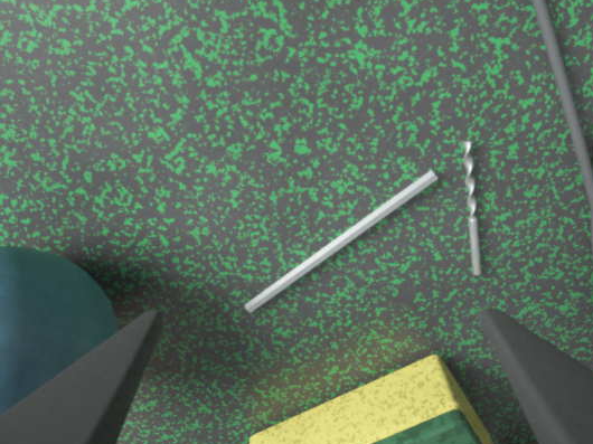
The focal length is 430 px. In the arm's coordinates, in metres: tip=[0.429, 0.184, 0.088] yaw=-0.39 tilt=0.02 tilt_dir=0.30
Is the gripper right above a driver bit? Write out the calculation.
Driver bit: pixel (342, 239)
Where the gripper would land: (314, 215)
Error right in the image: about 0.010 m
Error up in the image: about -0.008 m
Image right, in the arm's axes = (cos(yaw), sin(yaw)) = (cos(-0.39), sin(-0.39)) = (0.925, -0.380)
Image up, in the arm's axes = (-sin(yaw), cos(yaw)) = (0.380, 0.925)
Move = error right * image right + error up * image up = 0.010 * (0.925, -0.380) + (-0.008) * (0.380, 0.925) = (0.006, -0.011) m
New position = tip + move = (0.429, 0.184) + (0.006, -0.011) = (0.435, 0.173) m
Distance to move = sqrt(0.006^2 + (-0.011)^2) = 0.013 m
Lined up (within 0.02 m)? 0.013 < 0.02, so yes
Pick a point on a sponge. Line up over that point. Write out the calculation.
Sponge: pixel (383, 433)
Where the gripper would land: (314, 215)
Error right in the image: about 0.024 m
Error up in the image: about -0.076 m
Image right, in the arm's axes = (cos(yaw), sin(yaw)) = (cos(-0.39), sin(-0.39)) = (0.925, -0.380)
Image up, in the arm's axes = (-sin(yaw), cos(yaw)) = (0.380, 0.925)
Move = error right * image right + error up * image up = 0.024 * (0.925, -0.380) + (-0.076) * (0.380, 0.925) = (-0.007, -0.079) m
New position = tip + move = (0.429, 0.184) + (-0.007, -0.079) = (0.422, 0.105) m
Distance to move = sqrt((-0.007)^2 + (-0.079)^2) = 0.079 m
Lined up before the move (within 0.02 m)? 0.079 >= 0.02, so no
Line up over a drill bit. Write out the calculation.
Drill bit: pixel (472, 207)
Where the gripper would land: (314, 215)
Error right in the image: about 0.053 m
Error up in the image: about 0.003 m
Image right, in the arm's axes = (cos(yaw), sin(yaw)) = (cos(-0.39), sin(-0.39)) = (0.925, -0.380)
Image up, in the arm's axes = (-sin(yaw), cos(yaw)) = (0.380, 0.925)
Move = error right * image right + error up * image up = 0.053 * (0.925, -0.380) + 0.003 * (0.380, 0.925) = (0.050, -0.017) m
New position = tip + move = (0.429, 0.184) + (0.050, -0.017) = (0.479, 0.167) m
Distance to move = sqrt(0.050^2 + (-0.017)^2) = 0.053 m
Lined up before the move (within 0.02 m)? 0.053 >= 0.02, so no
